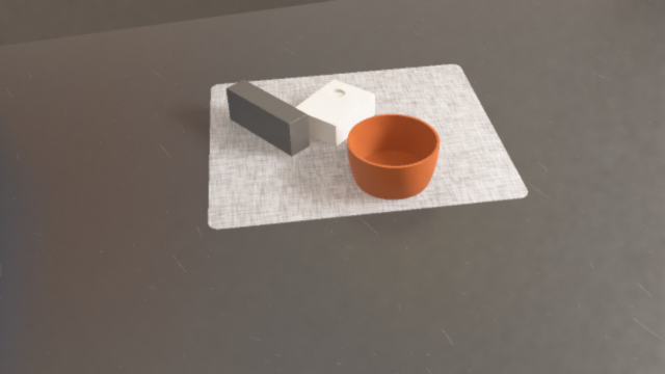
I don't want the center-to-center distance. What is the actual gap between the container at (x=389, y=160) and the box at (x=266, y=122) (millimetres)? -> around 78 millimeters
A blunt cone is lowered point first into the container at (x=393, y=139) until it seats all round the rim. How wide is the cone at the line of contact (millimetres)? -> around 121 millimeters
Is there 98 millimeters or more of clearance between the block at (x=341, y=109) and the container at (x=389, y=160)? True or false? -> false
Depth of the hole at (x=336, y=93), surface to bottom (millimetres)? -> around 6 millimeters
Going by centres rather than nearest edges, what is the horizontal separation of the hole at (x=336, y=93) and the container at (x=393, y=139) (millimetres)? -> around 181 millimeters
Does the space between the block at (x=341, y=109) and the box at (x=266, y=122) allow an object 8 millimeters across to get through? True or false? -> true
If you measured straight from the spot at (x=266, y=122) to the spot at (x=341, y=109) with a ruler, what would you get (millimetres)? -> around 117 millimeters
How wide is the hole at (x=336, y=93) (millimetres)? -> around 27 millimeters
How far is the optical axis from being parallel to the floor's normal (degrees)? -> around 50°
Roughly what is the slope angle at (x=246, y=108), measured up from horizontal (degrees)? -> around 90°
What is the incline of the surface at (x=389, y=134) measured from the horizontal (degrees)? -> around 82°
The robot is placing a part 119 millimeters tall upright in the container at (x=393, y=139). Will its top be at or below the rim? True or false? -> false
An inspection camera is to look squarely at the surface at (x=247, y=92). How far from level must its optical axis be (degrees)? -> around 89°
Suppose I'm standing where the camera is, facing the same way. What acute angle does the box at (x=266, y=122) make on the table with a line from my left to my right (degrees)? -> around 45°
